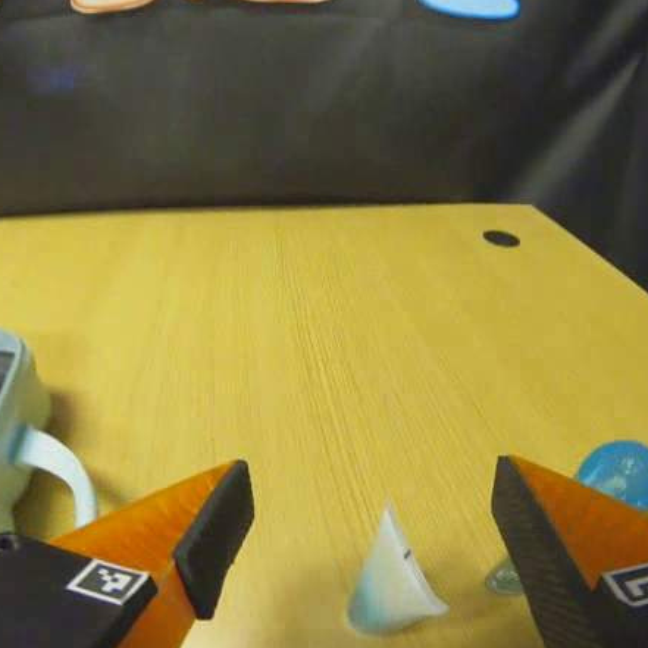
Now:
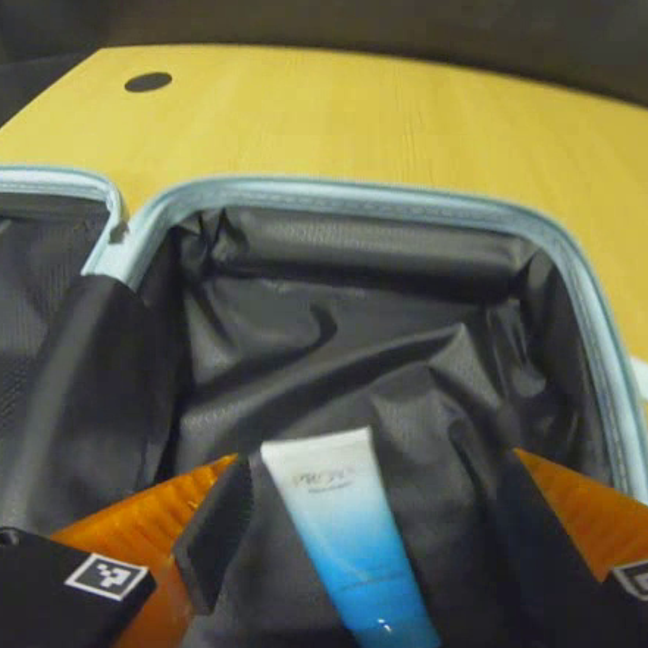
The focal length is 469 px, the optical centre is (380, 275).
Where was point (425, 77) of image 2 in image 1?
[117, 224]
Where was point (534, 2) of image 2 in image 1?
[199, 131]
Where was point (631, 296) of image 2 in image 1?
[182, 399]
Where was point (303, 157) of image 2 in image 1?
out of view
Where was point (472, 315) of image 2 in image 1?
hidden
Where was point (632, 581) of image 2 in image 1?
on the gripper
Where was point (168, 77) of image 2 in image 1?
out of view
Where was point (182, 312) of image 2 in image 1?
out of view
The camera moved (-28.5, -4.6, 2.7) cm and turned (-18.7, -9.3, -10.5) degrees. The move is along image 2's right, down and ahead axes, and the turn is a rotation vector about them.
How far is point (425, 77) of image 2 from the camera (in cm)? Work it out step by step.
Same point in image 1: (117, 224)
Lens distortion: too large to triangulate
Depth ≈ 52.3 cm
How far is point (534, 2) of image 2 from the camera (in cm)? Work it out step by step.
Same point in image 1: (199, 131)
Lens distortion: too large to triangulate
Depth ≈ 46.5 cm
